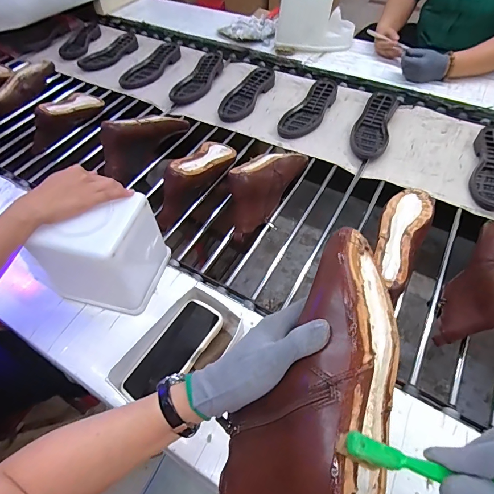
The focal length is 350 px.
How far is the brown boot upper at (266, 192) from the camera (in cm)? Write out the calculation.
Edge pixels: (296, 152), (235, 240)
Physical size ≈ 22.9 cm
Size in pixels = √((296 - 235)² + (240 - 152)²) = 107 px
Distance from the camera = focal length × physical size / size in pixels = 350 × 22.9 / 107 = 74.9 cm
